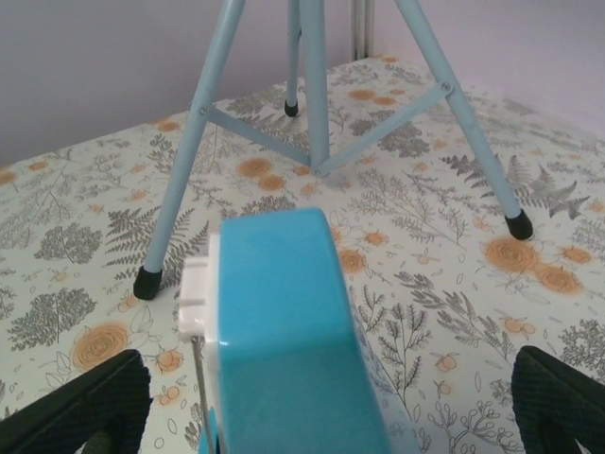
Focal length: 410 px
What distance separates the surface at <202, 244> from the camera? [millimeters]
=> 386 mm from the camera.
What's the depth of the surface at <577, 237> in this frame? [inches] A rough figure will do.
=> The surface at <577, 237> sits about 14 in away.
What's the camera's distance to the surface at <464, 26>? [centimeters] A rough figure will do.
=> Maybe 59 cm.
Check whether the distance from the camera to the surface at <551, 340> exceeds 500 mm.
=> no
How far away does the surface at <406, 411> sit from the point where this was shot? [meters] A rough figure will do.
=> That's 0.25 m.
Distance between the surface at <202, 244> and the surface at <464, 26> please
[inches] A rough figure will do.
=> Looks like 20 in.
